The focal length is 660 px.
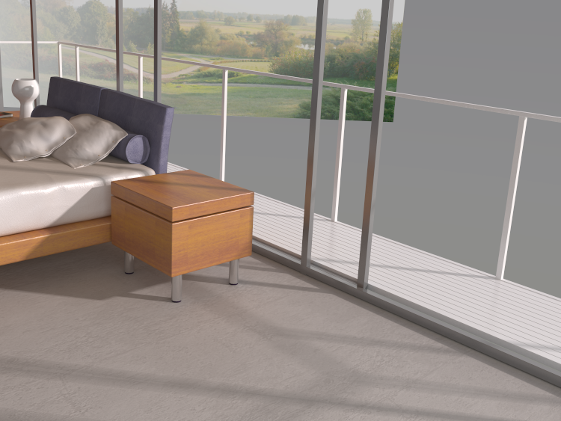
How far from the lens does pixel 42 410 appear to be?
2640 mm

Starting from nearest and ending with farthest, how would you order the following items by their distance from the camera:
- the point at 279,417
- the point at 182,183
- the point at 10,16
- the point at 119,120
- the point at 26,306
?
the point at 279,417, the point at 26,306, the point at 182,183, the point at 119,120, the point at 10,16

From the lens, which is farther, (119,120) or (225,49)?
(225,49)

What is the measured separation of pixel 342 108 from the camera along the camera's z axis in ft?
15.3

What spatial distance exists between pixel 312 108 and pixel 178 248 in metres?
1.12

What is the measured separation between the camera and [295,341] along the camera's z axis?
3.29 metres

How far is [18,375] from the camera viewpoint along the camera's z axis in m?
2.86

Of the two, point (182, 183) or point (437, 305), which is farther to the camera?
point (182, 183)

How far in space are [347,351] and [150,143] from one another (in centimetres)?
194

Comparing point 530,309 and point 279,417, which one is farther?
point 530,309

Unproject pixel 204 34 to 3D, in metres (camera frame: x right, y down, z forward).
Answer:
(-2.72, -6.32, 23.50)

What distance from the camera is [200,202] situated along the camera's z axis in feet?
11.6

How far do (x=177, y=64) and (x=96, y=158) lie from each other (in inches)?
802

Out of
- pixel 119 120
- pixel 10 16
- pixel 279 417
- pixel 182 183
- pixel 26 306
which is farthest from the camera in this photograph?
pixel 10 16

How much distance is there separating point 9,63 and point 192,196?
22.4 m

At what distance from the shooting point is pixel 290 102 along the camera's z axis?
2444cm

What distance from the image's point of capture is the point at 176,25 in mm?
23355

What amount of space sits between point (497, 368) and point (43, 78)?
2322cm

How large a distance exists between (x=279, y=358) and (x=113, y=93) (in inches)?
96.1

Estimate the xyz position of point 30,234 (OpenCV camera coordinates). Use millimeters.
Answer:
(-1383, 132, 3653)

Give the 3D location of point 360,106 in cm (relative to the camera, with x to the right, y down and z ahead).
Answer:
(297, -388, 2466)

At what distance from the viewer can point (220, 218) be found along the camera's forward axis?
3645mm

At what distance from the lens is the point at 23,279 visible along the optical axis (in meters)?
3.82
